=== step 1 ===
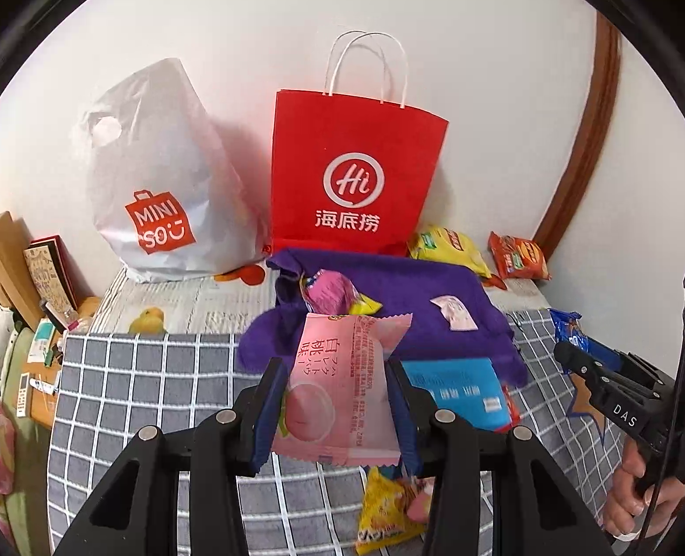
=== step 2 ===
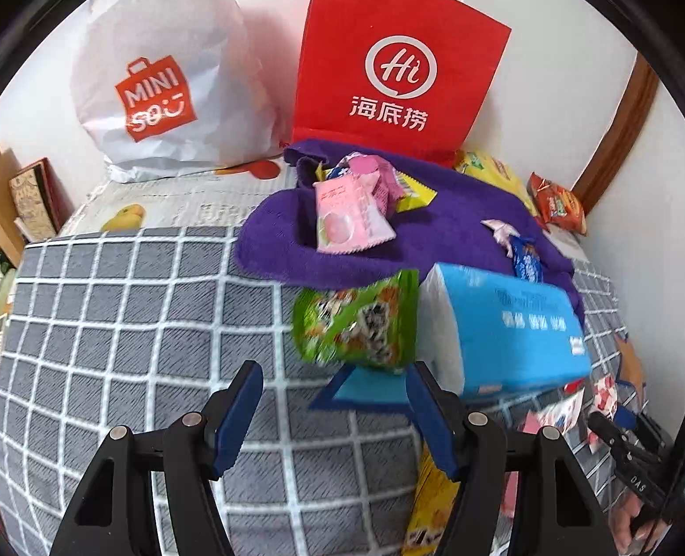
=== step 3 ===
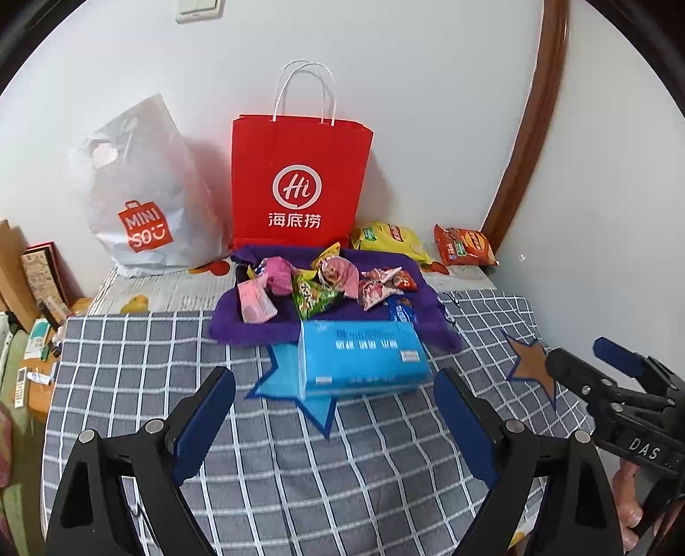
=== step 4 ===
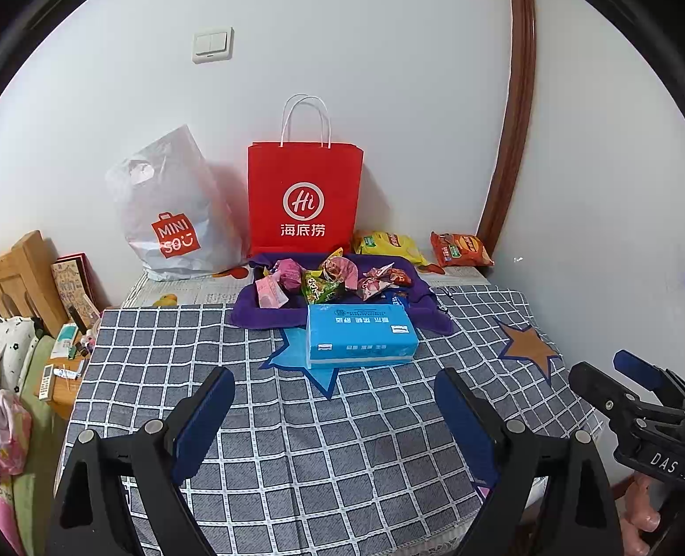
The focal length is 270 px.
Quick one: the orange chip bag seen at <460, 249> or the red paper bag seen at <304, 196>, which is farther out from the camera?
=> The orange chip bag lies farther out.
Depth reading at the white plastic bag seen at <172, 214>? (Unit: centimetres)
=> About 43 centimeters from the camera.
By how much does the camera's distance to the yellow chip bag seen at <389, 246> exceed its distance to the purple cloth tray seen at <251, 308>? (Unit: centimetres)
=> Around 25 centimeters deeper.
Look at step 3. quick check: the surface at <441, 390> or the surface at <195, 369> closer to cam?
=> The surface at <441, 390>.
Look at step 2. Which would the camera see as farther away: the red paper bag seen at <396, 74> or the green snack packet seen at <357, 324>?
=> The red paper bag is the more distant one.
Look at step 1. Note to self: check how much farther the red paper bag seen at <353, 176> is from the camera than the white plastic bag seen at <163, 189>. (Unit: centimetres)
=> Approximately 9 centimeters.
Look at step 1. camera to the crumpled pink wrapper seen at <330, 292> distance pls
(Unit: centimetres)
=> Around 31 centimeters.
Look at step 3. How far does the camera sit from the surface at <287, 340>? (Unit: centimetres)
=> 35 centimeters from the camera.
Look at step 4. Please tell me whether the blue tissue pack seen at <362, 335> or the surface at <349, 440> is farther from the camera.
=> My answer is the blue tissue pack seen at <362, 335>.
